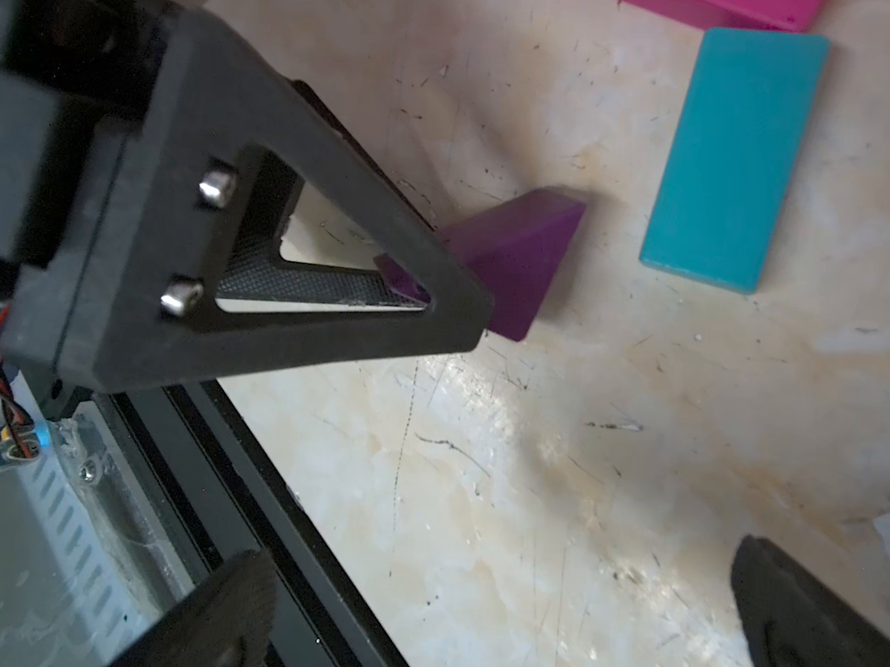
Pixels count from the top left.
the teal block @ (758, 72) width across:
2.9cm
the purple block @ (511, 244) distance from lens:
12.9cm
